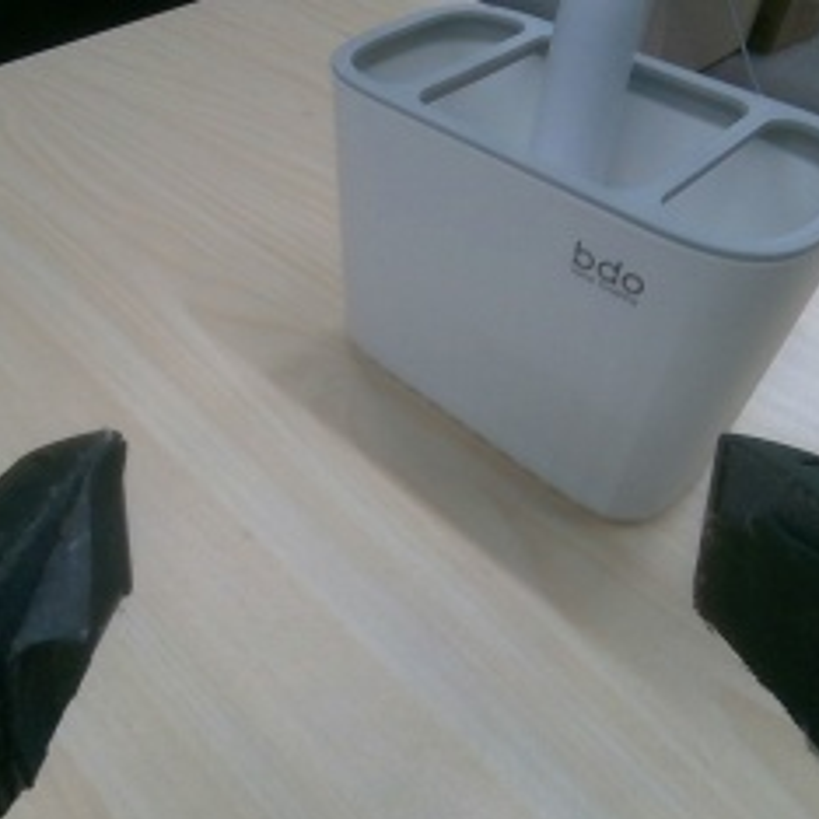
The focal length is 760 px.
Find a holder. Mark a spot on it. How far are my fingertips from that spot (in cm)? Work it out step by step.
Where the fingertips would meet: at (401, 464), depth ≈ 11.2 cm
Holder: at (579, 278), depth ≈ 19.8 cm
Forward = object depth - fingertip depth = 19.8 - 11.2 = 8.6 cm
Right of the fingertips ≈ 5.3 cm
Down from the fingertips ≈ -4.3 cm
Total distance = sqrt(forward^2 + right^2 + down^2) = sqrt(8.6^2 + 5.3^2 + (-4.3)^2) = 11.0 cm
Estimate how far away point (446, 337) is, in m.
0.257
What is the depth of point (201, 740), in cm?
21.1
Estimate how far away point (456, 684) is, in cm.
22.0
